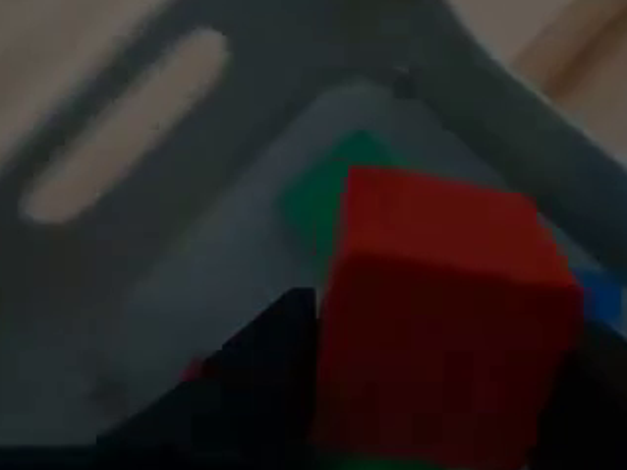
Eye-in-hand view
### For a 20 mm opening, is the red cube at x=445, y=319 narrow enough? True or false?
False

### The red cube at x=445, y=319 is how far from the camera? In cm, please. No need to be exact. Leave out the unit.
8

